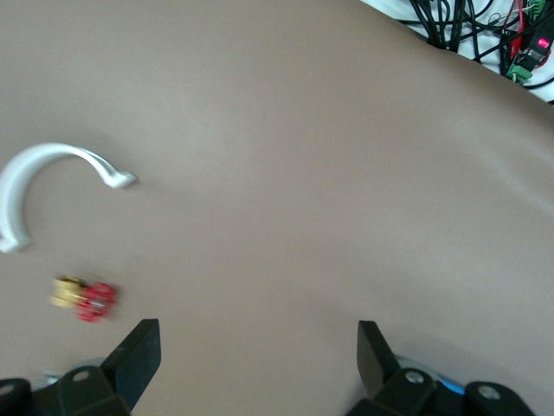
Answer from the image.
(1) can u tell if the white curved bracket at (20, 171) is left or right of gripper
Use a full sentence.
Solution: Relative to the end effector, the white curved bracket at (20, 171) falls on the left.
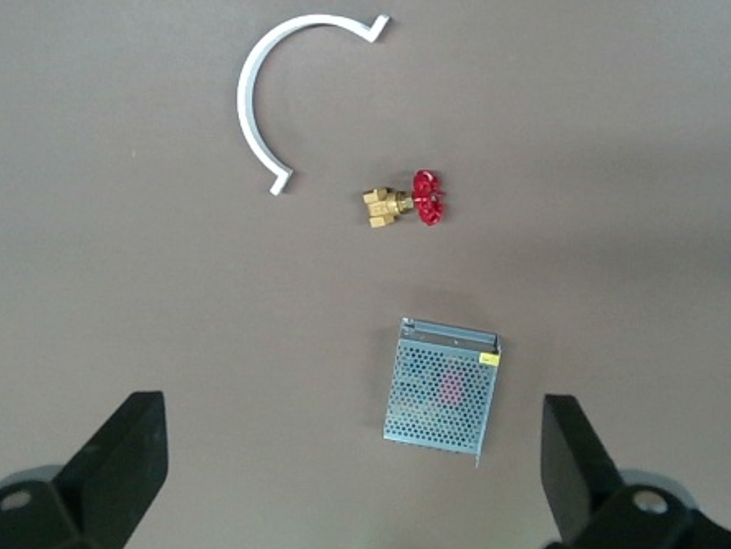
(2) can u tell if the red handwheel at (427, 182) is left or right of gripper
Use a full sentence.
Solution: Relative to the end effector, the red handwheel at (427, 182) falls on the right.
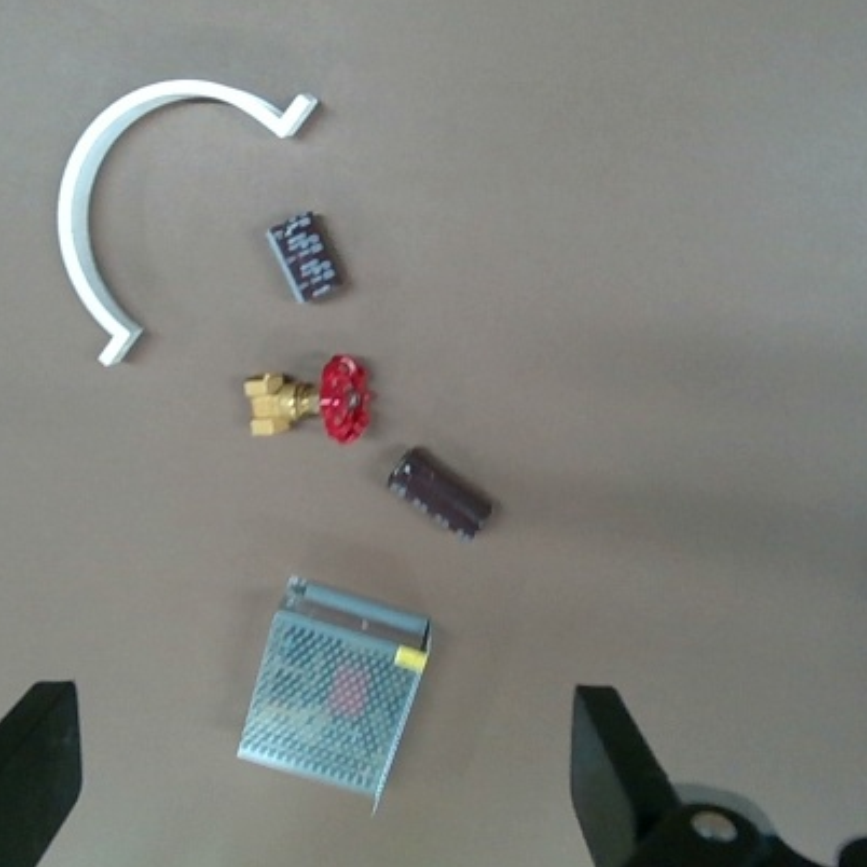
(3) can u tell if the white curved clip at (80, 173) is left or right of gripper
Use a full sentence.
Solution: Relative to the end effector, the white curved clip at (80, 173) falls on the left.
